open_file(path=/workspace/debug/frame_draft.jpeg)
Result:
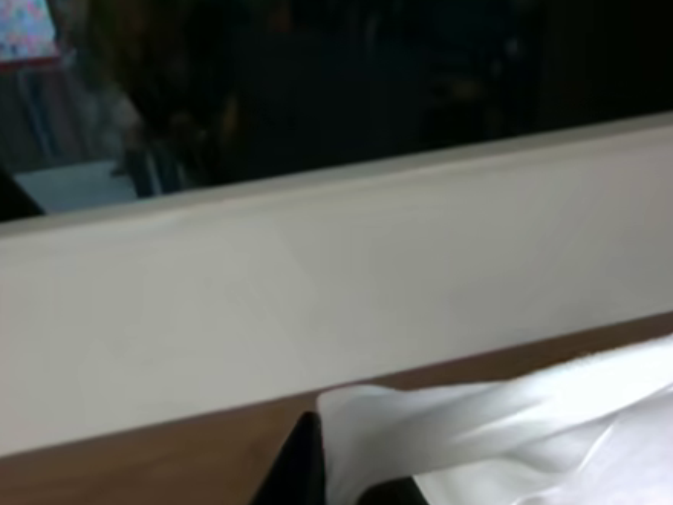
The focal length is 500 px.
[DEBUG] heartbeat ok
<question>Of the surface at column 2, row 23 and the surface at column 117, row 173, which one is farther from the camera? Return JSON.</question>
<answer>{"estimate": "surface at column 117, row 173"}</answer>
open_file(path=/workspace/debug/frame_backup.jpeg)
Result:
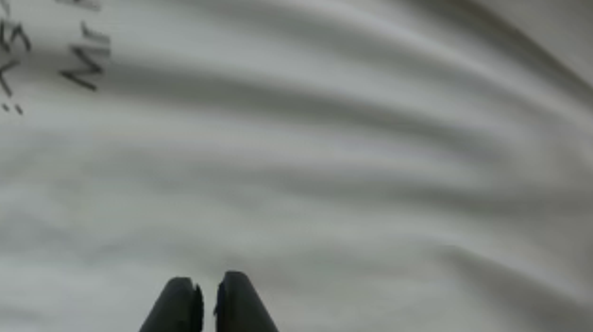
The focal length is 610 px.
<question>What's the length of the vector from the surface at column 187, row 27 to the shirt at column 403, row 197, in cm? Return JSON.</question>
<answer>{"estimate_cm": 8.0}</answer>
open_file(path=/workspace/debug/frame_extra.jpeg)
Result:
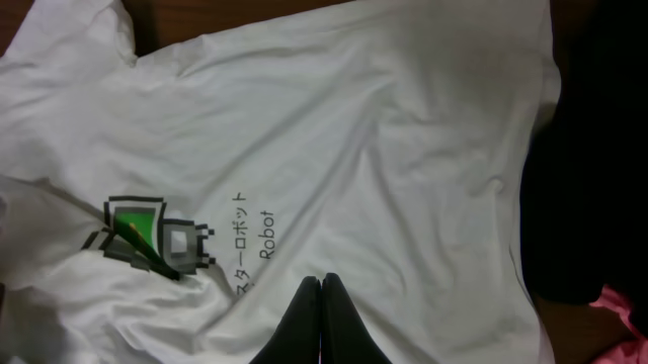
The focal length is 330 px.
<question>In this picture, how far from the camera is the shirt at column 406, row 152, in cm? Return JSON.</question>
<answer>{"estimate_cm": 30.8}</answer>
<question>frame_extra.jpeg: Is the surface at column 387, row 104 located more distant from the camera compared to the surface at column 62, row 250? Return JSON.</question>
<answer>{"estimate": false}</answer>
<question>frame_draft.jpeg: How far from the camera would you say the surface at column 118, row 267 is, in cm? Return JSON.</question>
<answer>{"estimate_cm": 69.7}</answer>
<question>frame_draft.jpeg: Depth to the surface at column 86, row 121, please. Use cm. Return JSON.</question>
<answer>{"estimate_cm": 64.9}</answer>
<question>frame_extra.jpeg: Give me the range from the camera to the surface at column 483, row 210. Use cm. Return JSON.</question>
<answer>{"estimate_cm": 29.4}</answer>
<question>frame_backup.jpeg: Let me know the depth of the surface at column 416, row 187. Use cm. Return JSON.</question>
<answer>{"estimate_cm": 18.3}</answer>
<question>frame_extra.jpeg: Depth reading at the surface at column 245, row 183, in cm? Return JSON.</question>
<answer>{"estimate_cm": 33.3}</answer>
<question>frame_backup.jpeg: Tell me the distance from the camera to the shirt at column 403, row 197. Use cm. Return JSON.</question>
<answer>{"estimate_cm": 18.4}</answer>
